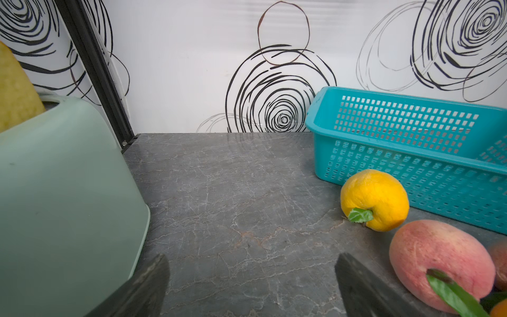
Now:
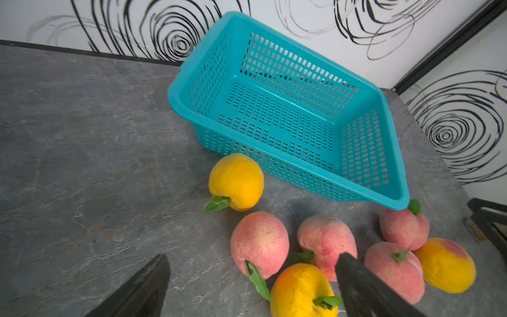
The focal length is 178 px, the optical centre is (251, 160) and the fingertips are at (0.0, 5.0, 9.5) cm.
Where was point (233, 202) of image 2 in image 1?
[378, 214]
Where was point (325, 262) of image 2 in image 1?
out of view
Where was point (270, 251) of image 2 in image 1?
[467, 250]
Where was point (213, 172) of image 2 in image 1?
[346, 186]
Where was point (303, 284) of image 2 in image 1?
out of view
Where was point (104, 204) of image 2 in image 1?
[252, 218]
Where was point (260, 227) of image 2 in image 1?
[435, 226]
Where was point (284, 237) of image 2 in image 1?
[476, 241]
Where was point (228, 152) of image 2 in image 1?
[351, 174]
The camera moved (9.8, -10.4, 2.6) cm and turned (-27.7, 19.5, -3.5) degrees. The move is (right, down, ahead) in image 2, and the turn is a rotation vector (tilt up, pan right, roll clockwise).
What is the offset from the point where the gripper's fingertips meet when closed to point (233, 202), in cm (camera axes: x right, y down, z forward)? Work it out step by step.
Match in image 1: (378, 214)
Lens distortion: small
Without the rotation = (378, 214) rotated by (27.7, -19.5, 3.5) degrees = (299, 129)
Disparity in y = 129 - 202 = -73 px
Pixels from centre = 129 - 160 = -31 px
Depth = (focal length * move down - pixels from centre * move ahead) / disparity = (178 * (-10.4) - (-31) * 2.6) / (-73) = (-1851.2 - (-80.6)) / (-73) = -1770.6 / (-73) = 24.3 cm
Right of the camera ≈ -2.5 cm
Down from the camera ≈ 5.4 cm
Offset = (right, down, depth) - fingertips = (-2.5, 5.4, 24.3) - (0.0, 5.0, 9.5) = (-2.5, 0.4, 14.8) cm
Between the fingers? no
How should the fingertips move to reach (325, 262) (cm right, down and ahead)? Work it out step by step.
Match in image 1: out of view, so can't triangulate
Depth ≈ 22.7 cm
Right of the camera ≈ 9.5 cm
Down from the camera ≈ 12.3 cm
Offset = (right, down, depth) - fingertips = (9.5, 12.3, 22.7) - (0.0, 5.0, 9.5) = (9.5, 7.3, 13.2) cm
Between the fingers? no
